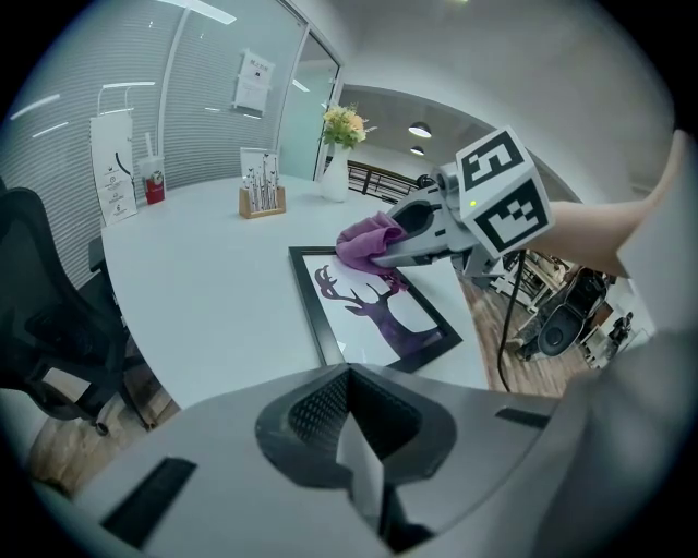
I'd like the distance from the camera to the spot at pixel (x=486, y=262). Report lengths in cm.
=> 13.5 cm from the camera.
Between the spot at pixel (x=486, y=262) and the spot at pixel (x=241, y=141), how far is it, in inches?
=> 69.6 in or so.
